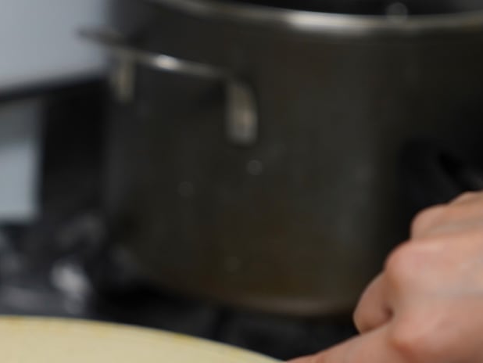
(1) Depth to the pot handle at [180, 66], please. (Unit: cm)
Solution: I'd say 85.8 cm.
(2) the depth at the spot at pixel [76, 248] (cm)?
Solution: About 107.4 cm from the camera.
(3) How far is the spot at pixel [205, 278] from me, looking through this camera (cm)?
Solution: 93.5 cm from the camera.
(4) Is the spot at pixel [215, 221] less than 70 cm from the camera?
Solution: no
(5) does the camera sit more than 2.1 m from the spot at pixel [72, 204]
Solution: no
